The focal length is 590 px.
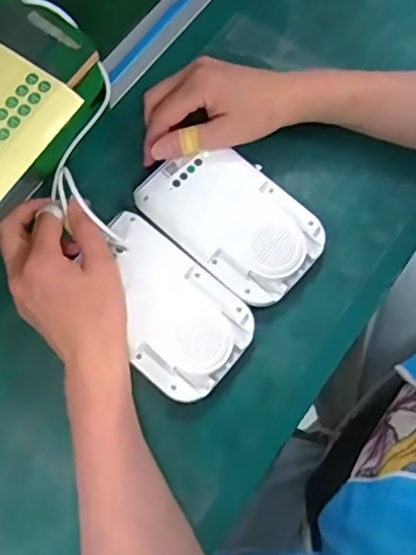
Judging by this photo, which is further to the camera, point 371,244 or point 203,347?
point 371,244

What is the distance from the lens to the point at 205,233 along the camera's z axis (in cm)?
49.1

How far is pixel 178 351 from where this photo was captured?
1.513ft

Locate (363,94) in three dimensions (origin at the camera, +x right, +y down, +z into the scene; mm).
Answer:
(128, -152, 481)

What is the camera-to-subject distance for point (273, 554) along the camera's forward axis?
566mm

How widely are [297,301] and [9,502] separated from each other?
0.28 m

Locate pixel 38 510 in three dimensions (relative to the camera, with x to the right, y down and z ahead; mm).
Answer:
(-130, 177, 457)

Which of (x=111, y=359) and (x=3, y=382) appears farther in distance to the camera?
(x=3, y=382)

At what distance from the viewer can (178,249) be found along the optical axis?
49.3 cm

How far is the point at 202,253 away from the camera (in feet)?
1.61

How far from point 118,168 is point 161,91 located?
0.258ft

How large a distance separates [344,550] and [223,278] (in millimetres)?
210

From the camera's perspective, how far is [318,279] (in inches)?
19.71

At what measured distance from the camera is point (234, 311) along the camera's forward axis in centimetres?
47.7

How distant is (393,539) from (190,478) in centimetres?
16.3

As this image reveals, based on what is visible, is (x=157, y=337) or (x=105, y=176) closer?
(x=157, y=337)

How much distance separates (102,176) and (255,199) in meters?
0.14

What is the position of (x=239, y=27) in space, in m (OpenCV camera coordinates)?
(0.030, -0.241, 0.548)

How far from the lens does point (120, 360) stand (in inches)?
17.12

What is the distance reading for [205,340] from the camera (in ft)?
1.53

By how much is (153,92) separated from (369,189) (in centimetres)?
20.9
